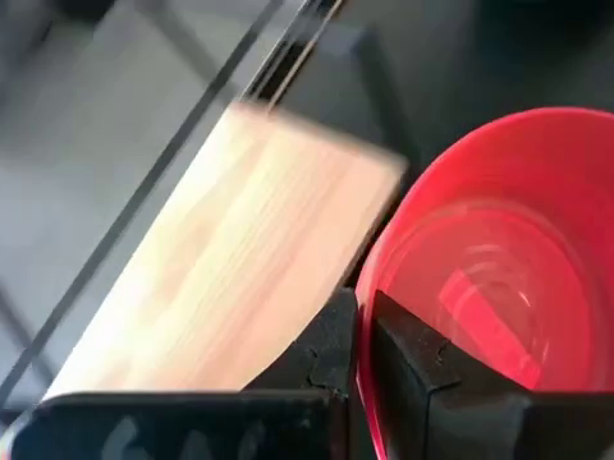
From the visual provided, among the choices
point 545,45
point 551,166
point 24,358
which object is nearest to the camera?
point 551,166

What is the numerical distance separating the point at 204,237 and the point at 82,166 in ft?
6.21

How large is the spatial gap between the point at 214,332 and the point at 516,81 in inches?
13.10

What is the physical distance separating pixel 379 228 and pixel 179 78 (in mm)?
1832

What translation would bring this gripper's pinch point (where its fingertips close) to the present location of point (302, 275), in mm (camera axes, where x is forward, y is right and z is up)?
(215, -17, -15)

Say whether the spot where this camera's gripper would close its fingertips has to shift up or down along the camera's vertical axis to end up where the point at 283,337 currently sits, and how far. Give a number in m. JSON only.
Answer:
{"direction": "down", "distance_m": 0.062}

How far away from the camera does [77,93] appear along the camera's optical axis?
2.19 m

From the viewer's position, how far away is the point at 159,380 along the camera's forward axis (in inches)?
13.66

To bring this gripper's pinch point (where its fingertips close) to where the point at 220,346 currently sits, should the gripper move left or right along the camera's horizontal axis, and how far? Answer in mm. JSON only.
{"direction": "left", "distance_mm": 83}

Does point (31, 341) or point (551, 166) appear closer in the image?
point (551, 166)

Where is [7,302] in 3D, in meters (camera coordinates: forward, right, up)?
(1.863, -1.328, -0.320)

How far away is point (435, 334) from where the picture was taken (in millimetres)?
76

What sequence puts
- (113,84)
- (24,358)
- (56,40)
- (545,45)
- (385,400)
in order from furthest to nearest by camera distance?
1. (56,40)
2. (113,84)
3. (24,358)
4. (545,45)
5. (385,400)

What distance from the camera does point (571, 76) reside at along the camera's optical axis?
1.090 ft

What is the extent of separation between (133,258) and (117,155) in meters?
1.69

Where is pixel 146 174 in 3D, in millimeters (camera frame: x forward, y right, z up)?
(1779, -679, 236)

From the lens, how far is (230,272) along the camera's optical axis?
0.35m

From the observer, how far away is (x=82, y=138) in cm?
204.7

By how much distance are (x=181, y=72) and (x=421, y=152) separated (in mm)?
1804

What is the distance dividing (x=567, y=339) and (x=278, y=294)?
218 mm

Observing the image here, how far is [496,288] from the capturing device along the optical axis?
0.463 ft

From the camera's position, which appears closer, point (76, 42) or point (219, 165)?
point (219, 165)

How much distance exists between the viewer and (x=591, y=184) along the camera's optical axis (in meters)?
0.13

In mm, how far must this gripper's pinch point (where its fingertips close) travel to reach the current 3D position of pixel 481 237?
60

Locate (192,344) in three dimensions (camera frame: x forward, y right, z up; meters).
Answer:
(0.344, -0.094, -0.095)

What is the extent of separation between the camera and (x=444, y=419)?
0.05 m

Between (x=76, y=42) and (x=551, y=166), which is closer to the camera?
(x=551, y=166)
